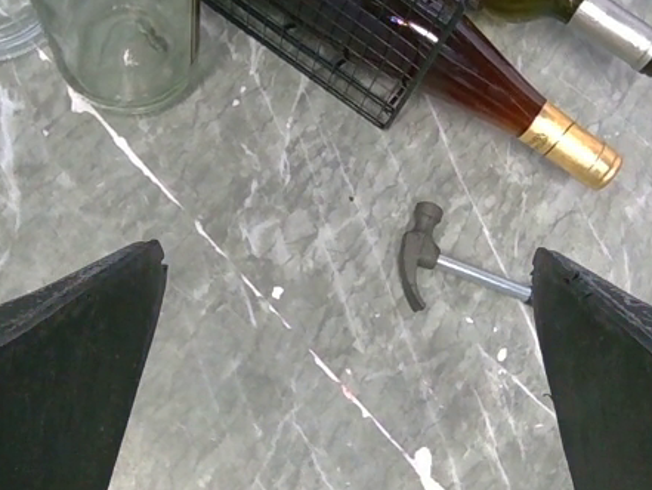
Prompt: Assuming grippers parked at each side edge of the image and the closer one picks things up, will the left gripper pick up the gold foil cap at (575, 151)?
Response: no

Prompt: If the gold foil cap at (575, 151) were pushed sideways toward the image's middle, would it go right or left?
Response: left

